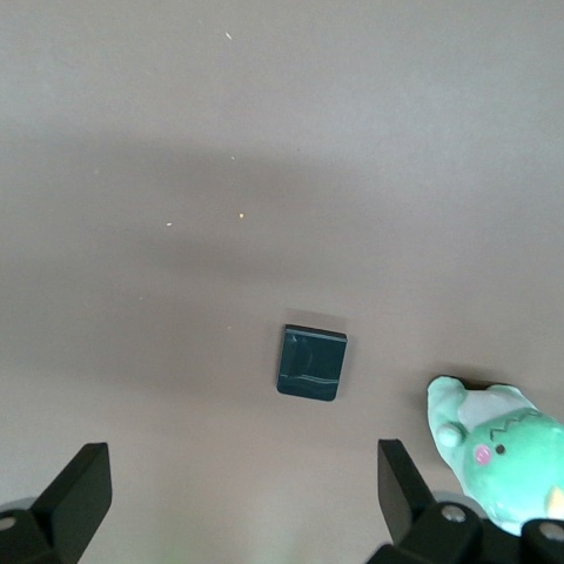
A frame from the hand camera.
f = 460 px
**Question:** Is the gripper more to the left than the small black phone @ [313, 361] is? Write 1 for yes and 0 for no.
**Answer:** 1

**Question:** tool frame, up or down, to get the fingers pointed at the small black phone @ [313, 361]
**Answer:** Shift down.

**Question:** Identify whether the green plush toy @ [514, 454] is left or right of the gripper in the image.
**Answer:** My answer: right.

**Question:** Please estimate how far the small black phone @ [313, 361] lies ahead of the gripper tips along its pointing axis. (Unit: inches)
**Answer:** That'd be 14.1 inches.

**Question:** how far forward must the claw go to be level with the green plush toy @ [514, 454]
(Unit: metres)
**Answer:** Close to 0.194 metres.

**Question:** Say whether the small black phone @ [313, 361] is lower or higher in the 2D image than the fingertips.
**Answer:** In the 2D image, the small black phone @ [313, 361] appears higher than the fingertips.

